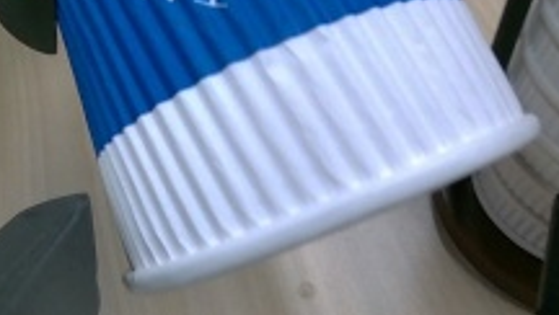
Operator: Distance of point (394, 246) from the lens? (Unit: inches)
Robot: Around 8.1 in
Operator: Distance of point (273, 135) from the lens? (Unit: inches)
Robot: Around 2.8 in
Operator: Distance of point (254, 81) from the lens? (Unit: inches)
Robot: Around 2.8 in
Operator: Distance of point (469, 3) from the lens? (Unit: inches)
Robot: Around 11.2 in
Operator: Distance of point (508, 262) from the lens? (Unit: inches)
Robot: Around 7.4 in
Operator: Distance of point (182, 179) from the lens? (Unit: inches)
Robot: Around 2.9 in
